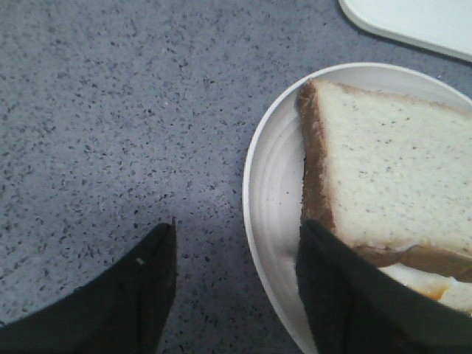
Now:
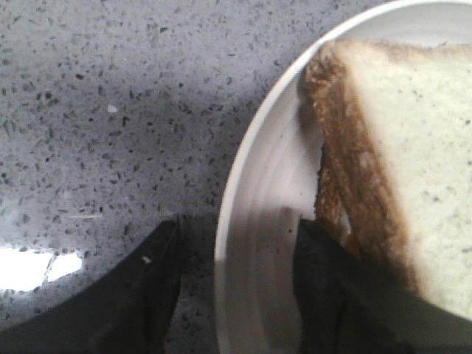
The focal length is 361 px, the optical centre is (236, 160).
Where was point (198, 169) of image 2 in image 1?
[230, 155]
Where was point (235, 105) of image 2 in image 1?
[253, 122]
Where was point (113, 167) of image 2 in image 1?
[182, 149]
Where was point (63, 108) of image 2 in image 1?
[157, 118]
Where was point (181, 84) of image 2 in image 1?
[221, 109]
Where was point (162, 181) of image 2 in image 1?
[209, 160]
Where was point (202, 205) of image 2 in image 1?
[233, 175]
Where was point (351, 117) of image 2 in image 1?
[316, 114]
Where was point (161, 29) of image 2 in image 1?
[211, 82]
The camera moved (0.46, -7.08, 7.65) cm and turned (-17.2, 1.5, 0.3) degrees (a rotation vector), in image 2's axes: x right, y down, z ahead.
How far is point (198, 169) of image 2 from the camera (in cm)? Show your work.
Match in image 1: (230, 155)
Lens distortion: small
With the camera's turn undone = (230, 155) rotated by (17.2, -1.5, -0.3) degrees = (220, 43)
Parallax in y = 43 - 169 = -126 px
Pixels from centre = 43 - 160 = -117 px
Depth = (focal length * move down - pixels from centre * move ahead) / parallax = (361 * (-7.08) - (-117) * 7.65) / (-126) = (-2555.88 - (-895.05)) / (-126) = -1660.83 / (-126) = 13.2 cm
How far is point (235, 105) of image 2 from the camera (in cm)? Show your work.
Match in image 1: (253, 122)
Lens distortion: small
With the camera's turn undone = (253, 122) rotated by (17.2, -1.5, -0.3) degrees = (244, 5)
Parallax in y = 5 - 105 = -100 px
Pixels from centre = 5 - 160 = -155 px
Depth = (focal length * move down - pixels from centre * move ahead) / parallax = (361 * (-7.08) - (-155) * 7.65) / (-100) = (-2555.88 - (-1185.75)) / (-100) = -1370.13 / (-100) = 13.7 cm
